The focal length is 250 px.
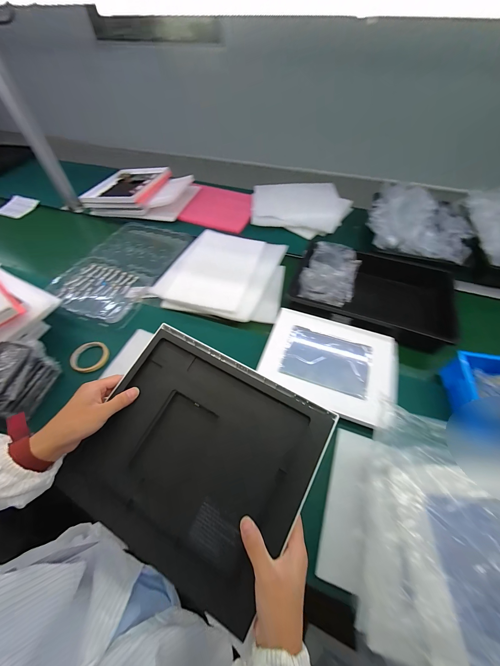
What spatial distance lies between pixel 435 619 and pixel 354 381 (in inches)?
14.30

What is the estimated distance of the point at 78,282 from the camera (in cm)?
83.4

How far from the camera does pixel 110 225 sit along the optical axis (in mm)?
1063

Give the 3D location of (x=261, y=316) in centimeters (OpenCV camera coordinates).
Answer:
(3.2, -4.7, 71.5)

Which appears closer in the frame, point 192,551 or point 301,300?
point 192,551

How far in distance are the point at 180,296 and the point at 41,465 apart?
0.505 metres

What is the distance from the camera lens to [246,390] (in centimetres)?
36.8

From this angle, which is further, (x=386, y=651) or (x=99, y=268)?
(x=99, y=268)

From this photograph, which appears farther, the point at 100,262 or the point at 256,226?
the point at 256,226

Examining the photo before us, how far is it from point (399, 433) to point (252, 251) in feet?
2.162

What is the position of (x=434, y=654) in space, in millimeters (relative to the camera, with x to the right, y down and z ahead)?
(246, 428, 336)

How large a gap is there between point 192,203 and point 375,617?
1.263 metres

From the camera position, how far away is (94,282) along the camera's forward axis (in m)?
0.828

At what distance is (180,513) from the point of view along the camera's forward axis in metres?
0.305

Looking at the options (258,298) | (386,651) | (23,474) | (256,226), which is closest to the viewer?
(23,474)

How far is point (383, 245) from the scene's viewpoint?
805 mm

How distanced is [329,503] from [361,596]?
0.123 metres

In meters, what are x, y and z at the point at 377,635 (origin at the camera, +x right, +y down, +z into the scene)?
(0.177, 0.418, 0.348)

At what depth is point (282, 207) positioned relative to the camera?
1034 mm

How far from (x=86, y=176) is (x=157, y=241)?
87.0cm

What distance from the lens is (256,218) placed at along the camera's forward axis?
3.308 ft

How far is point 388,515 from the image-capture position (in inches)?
15.63

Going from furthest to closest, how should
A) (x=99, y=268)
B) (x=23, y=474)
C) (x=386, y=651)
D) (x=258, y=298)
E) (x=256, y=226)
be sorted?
1. (x=256, y=226)
2. (x=99, y=268)
3. (x=258, y=298)
4. (x=386, y=651)
5. (x=23, y=474)
